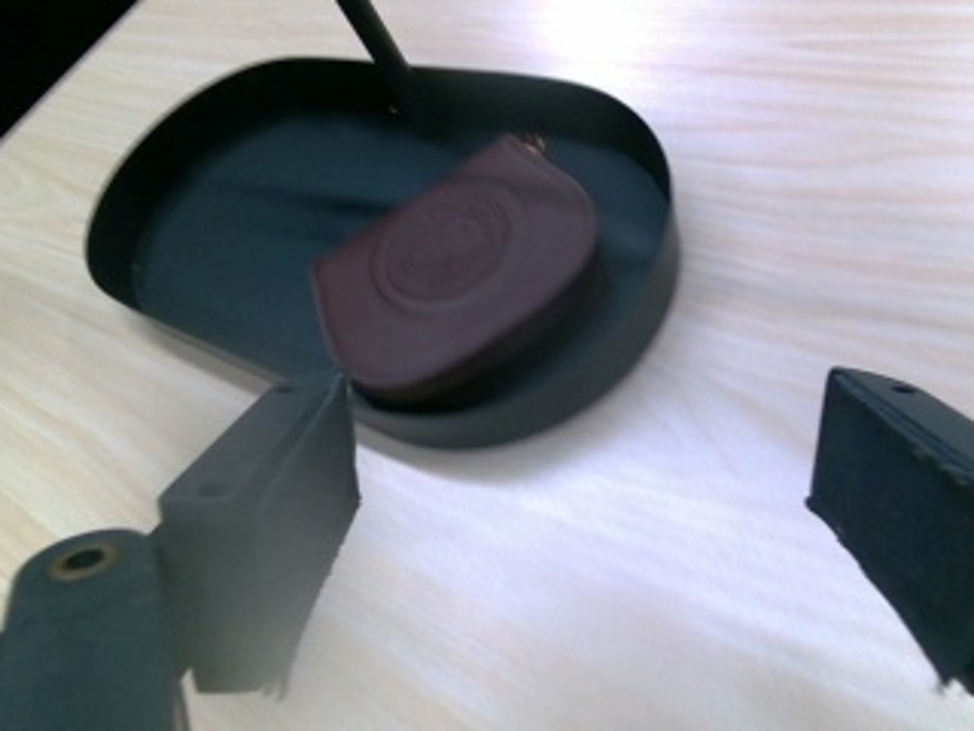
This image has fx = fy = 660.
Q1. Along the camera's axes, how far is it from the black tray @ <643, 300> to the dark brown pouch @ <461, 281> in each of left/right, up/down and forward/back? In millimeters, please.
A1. 60mm left, 8mm up and 20mm forward

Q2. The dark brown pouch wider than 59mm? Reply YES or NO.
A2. YES

